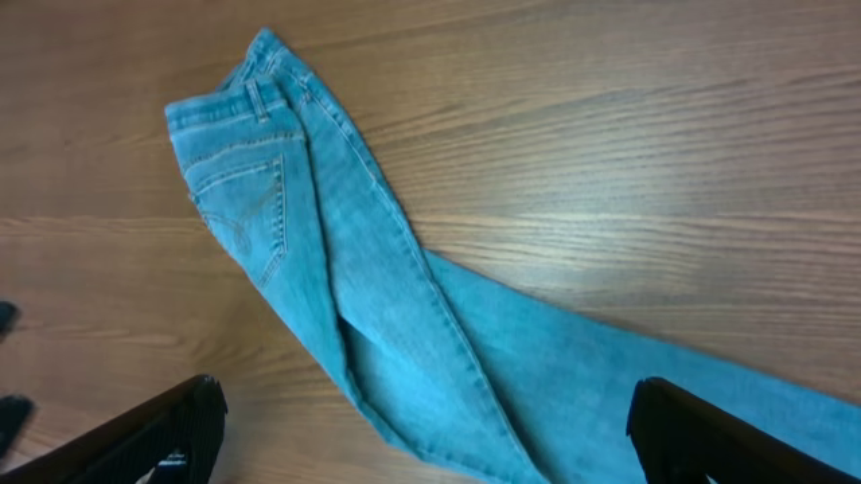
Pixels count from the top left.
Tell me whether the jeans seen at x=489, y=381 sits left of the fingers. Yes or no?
no
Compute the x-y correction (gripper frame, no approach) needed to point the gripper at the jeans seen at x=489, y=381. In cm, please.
right: 6.1 cm, down: 24.2 cm
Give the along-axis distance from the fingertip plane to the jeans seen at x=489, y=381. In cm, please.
~27.1 cm
